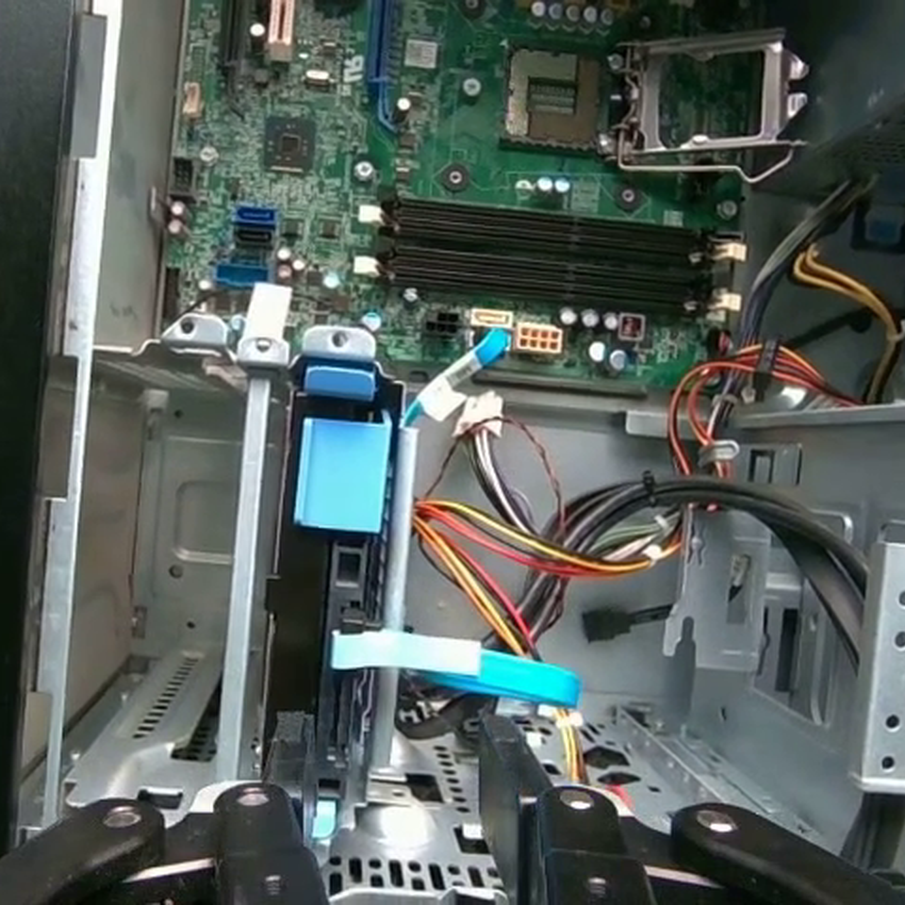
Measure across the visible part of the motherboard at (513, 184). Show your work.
Actual span ≈ 24.2 cm
Edges: (174, 162), (740, 200)
Apparent span = √((740 − 174)² + (200 − 162)²) = 567 px
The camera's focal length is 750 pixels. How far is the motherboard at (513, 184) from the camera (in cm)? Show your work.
Distance = focal length × actual span / apparent span = 750 × 24.2 / 567 = 32.0 cm
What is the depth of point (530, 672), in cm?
17.4
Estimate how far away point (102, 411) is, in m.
0.262
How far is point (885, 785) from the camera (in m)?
0.179
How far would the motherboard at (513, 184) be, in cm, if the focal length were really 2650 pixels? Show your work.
Distance = focal length × actual span / apparent span = 2650 × 24.2 / 567 = 113.1 cm
